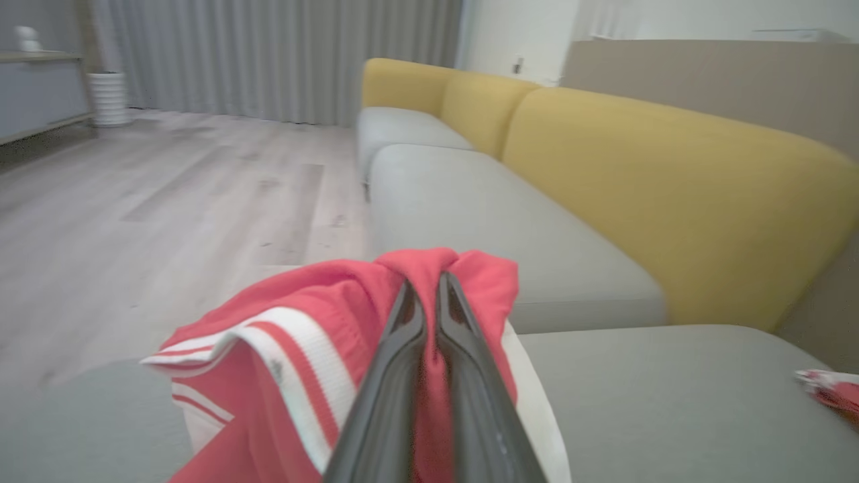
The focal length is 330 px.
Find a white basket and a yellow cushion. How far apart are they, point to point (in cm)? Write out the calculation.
White basket: pixel (105, 82), depth ≈ 213.6 cm
Yellow cushion: pixel (720, 196), depth ≈ 65.0 cm
Offset across the image ≈ 304.5 cm
Depth offset = 213.6 - 65.0 = 148.6 cm
Total distance = sqrt(offset across the image^2 + depth offset^2) = sqrt(304.5^2 + 148.6^2) = 338.8 cm
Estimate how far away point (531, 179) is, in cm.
132.9
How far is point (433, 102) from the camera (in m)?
2.583
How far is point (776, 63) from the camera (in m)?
0.783
